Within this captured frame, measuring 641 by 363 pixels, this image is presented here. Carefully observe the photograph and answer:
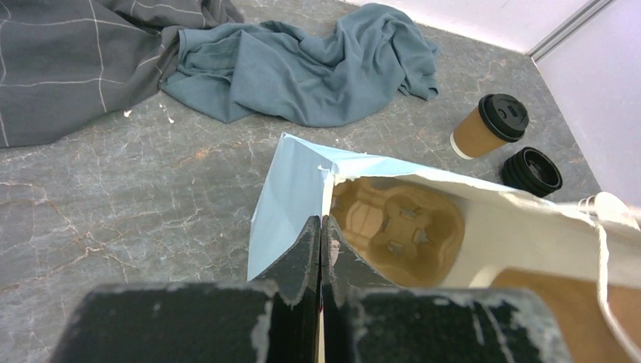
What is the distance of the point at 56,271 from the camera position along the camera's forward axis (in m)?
0.295

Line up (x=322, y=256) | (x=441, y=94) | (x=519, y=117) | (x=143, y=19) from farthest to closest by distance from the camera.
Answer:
(x=441, y=94) → (x=519, y=117) → (x=143, y=19) → (x=322, y=256)

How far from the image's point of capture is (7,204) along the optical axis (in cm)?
30.3

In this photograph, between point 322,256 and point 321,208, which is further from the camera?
point 321,208

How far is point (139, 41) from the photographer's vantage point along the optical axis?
407mm

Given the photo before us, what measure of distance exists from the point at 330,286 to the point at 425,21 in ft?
2.628

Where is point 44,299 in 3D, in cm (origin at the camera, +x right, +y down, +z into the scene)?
(-24.7, 10.2, 28.4)

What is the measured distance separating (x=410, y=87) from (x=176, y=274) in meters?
0.476

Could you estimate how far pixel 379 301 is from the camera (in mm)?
32

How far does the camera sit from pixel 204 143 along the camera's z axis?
40.4 cm

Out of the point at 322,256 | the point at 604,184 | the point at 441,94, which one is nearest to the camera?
the point at 322,256

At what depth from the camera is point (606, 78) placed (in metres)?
0.747

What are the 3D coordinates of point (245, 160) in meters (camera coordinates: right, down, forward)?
(-0.102, -0.028, 0.415)

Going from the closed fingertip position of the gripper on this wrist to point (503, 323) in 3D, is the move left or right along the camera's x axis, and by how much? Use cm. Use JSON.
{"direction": "right", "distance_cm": 1.9}

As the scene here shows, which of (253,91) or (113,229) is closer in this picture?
(113,229)

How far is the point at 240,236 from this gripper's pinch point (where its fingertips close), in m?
0.247

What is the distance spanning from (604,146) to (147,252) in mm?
937

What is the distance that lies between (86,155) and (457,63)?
696mm

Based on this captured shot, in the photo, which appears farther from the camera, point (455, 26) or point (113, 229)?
point (455, 26)

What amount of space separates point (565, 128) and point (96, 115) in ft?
3.039

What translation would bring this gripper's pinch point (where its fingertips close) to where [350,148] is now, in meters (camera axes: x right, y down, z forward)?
(0.039, -0.069, 0.340)

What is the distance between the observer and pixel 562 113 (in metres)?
0.807

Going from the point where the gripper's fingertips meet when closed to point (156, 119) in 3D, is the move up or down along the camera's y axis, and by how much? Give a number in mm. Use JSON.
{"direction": "up", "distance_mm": 95}

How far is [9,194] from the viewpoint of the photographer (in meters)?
0.307

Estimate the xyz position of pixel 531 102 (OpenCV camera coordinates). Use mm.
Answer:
(484, -188, 762)

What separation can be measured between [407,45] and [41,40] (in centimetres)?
52.7

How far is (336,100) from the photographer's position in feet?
1.591
